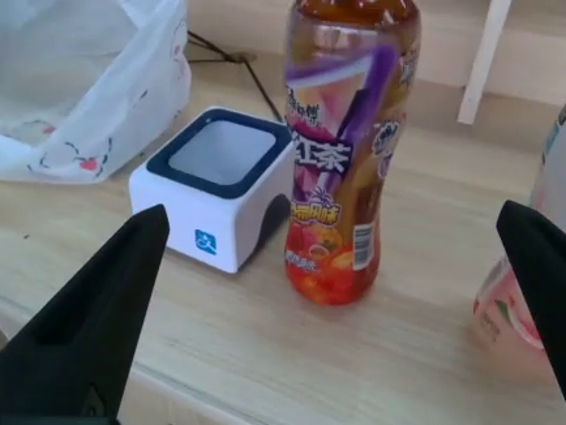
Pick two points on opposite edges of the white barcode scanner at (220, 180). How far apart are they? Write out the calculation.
Physical span ~ 11.0 cm
Edges: (174, 137), (274, 230)
Span in pixels = sqrt((274 - 174)**2 + (230 - 137)**2) = 137 px
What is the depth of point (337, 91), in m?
0.189
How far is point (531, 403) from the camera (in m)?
0.253
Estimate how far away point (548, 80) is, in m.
0.518
